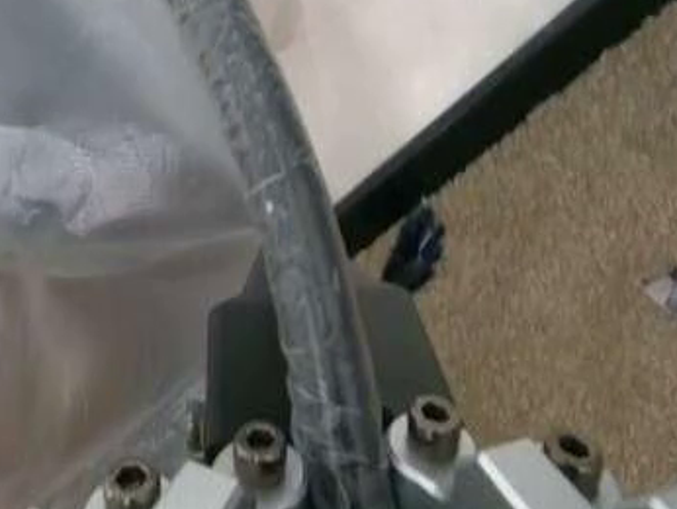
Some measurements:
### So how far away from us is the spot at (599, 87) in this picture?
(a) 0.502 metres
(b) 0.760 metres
a

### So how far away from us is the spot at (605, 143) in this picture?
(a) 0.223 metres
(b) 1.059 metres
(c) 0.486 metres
c

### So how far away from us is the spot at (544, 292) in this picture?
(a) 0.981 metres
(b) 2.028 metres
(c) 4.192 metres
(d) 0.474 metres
d

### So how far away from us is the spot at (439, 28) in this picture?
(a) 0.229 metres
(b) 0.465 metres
b

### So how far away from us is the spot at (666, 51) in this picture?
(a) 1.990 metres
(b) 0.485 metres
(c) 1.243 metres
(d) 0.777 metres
b

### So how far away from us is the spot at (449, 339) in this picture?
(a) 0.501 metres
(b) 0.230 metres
a

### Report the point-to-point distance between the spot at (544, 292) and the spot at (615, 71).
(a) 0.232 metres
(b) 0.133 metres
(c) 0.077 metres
b

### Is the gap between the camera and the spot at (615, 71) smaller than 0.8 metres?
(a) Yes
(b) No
a

